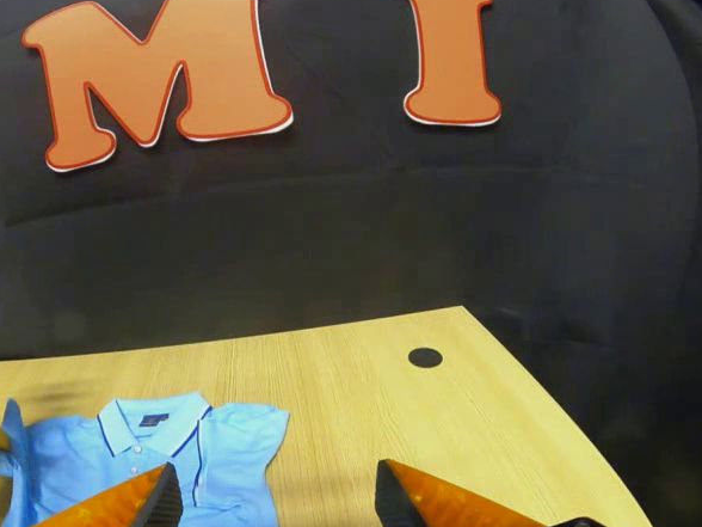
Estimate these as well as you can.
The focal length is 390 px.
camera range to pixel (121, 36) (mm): 353
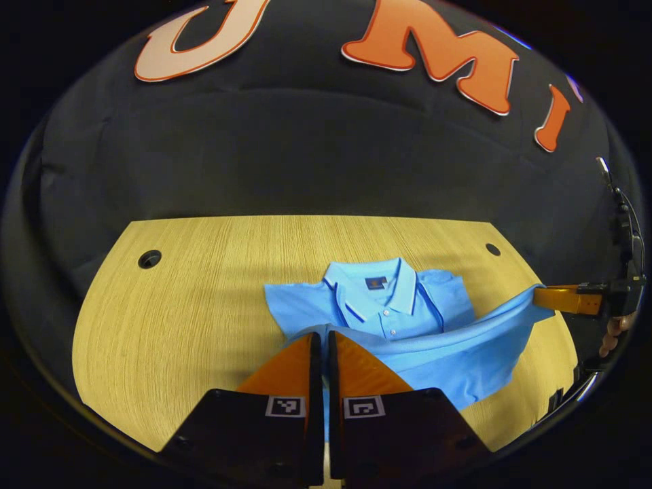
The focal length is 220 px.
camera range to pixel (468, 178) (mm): 429
